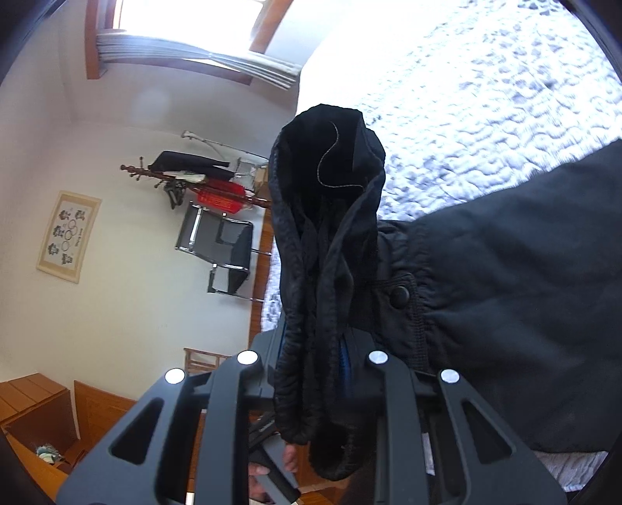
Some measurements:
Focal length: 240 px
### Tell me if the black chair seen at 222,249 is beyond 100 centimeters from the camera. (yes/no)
yes

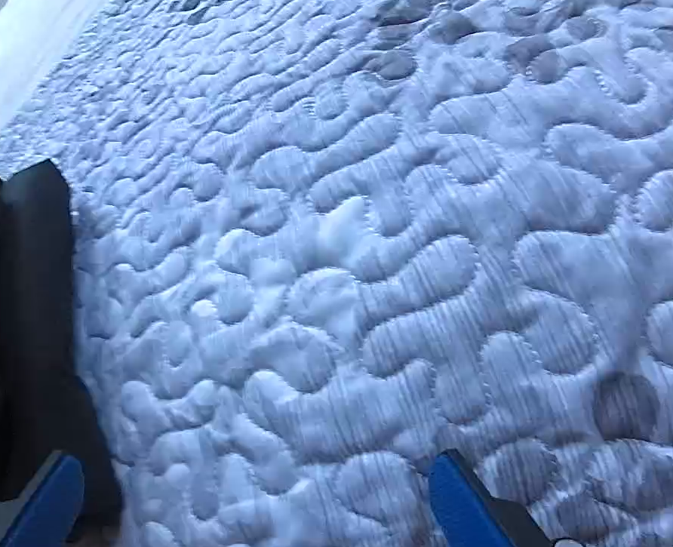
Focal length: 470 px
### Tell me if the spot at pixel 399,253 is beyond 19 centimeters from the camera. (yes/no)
no

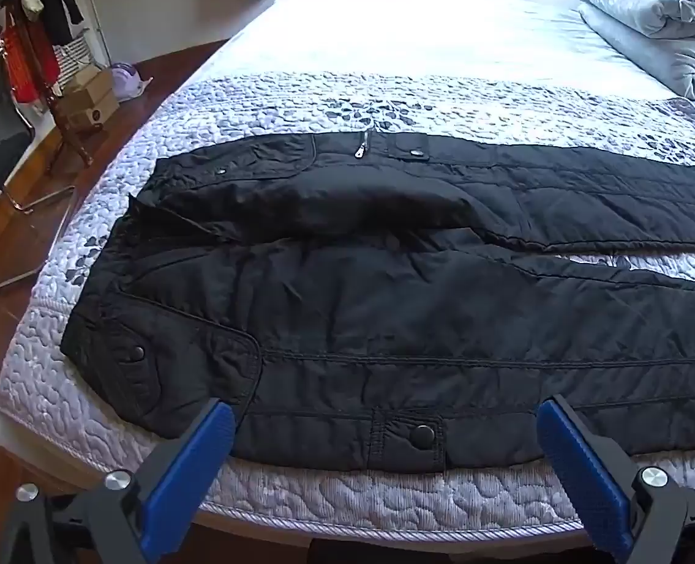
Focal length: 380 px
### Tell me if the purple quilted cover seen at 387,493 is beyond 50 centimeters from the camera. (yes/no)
no

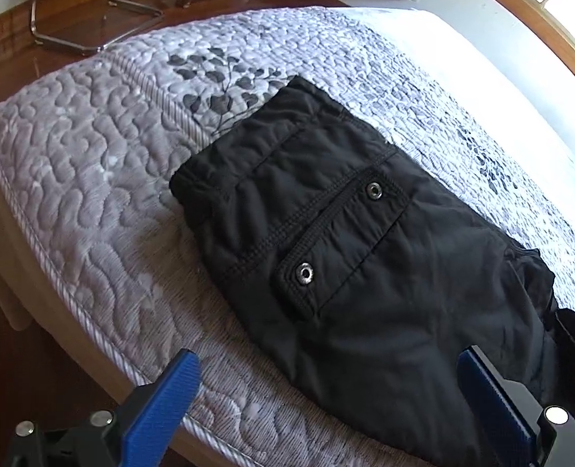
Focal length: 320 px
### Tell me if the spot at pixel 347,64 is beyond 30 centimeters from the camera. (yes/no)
yes

